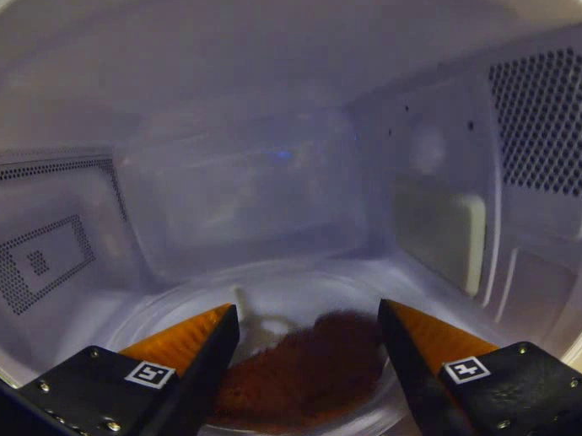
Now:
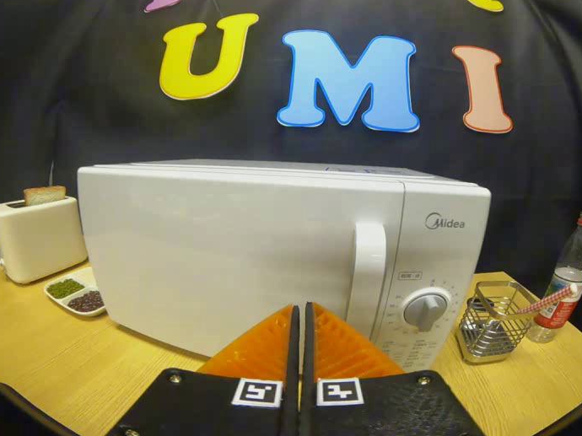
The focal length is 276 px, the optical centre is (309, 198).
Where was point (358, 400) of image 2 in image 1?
on the gripper
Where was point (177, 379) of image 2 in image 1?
on the gripper
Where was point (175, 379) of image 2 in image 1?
on the gripper
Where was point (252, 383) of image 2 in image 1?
on the gripper
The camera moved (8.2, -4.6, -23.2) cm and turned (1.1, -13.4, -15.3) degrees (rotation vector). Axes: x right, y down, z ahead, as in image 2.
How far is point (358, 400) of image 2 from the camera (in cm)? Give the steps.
Same point in image 1: it moves with the camera, so can't triangulate
Depth by eye ≈ 5.9 cm
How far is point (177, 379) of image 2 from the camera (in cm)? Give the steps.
Same point in image 1: it moves with the camera, so can't triangulate
Depth by eye ≈ 6.2 cm
